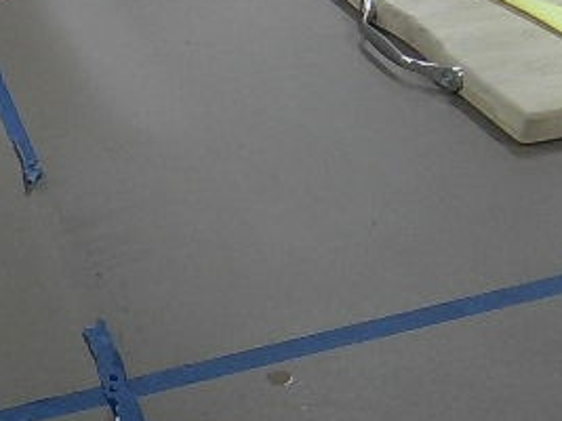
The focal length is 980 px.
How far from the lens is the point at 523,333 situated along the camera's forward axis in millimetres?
383

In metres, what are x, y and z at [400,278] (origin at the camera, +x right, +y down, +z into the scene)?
(0.048, 0.028, 0.408)

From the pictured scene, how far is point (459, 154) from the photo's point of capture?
0.494 metres

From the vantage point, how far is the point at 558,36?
0.566 m

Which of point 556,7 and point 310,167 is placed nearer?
point 310,167

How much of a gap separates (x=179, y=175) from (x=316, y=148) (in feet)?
0.236

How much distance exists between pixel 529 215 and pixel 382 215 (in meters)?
0.063

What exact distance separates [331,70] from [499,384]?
262mm

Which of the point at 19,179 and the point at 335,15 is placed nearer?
the point at 19,179

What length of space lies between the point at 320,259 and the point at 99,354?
10.6 centimetres

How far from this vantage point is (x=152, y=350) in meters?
0.366

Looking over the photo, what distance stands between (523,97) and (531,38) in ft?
0.237

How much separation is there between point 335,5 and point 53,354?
1.205 ft

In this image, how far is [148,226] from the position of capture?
1.431 feet

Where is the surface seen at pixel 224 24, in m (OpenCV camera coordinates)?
(-0.036, -0.117, 0.629)

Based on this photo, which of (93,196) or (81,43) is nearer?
(93,196)

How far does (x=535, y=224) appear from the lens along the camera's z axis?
44.5 centimetres

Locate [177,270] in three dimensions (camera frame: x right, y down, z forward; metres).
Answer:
(-0.043, 0.025, 0.409)

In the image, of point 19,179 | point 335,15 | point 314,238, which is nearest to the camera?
point 314,238

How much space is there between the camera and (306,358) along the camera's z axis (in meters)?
0.365

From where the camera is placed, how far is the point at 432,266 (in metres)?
0.417

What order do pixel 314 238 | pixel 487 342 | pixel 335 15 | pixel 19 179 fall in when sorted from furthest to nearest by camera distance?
pixel 335 15
pixel 19 179
pixel 314 238
pixel 487 342

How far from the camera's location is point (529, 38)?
22.21 inches
